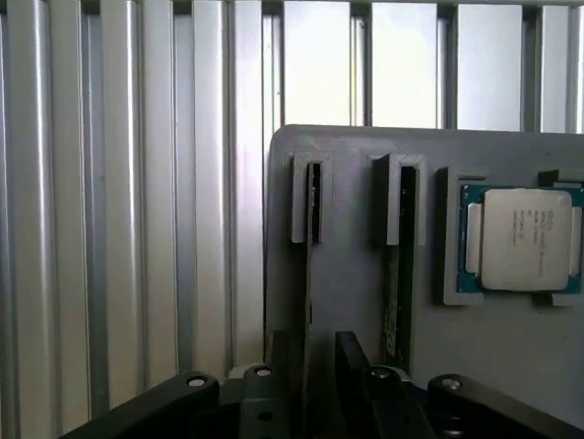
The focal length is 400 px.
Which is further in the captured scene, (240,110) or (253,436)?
(240,110)

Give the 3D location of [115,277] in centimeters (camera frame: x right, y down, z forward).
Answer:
(-8.0, 2.6, 17.7)

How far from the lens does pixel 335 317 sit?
17.6 cm

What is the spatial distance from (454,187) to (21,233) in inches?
7.46

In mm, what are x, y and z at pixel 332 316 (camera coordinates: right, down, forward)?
(18, 43, 176)

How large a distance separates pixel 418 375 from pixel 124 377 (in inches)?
5.24

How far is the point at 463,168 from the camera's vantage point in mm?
169

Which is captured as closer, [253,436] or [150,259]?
[253,436]

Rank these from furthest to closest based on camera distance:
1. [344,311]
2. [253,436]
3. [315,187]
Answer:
[344,311] > [315,187] > [253,436]

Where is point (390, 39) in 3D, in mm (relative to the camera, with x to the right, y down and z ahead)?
(45, -82, 183)

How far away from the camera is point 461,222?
167mm

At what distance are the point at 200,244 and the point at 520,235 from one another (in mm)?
136

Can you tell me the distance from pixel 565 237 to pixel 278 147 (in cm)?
12.5

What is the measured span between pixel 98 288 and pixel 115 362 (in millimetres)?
35

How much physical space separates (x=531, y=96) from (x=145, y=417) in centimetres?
20.7

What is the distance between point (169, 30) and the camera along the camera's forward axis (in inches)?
7.04

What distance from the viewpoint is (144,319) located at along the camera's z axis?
7.06 inches

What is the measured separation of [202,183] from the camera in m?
0.18

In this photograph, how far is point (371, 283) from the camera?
0.579ft

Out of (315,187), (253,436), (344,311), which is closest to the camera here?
(253,436)

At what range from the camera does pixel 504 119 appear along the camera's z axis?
0.614ft

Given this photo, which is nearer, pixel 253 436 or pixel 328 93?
pixel 253 436

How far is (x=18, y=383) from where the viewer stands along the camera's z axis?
0.574 ft
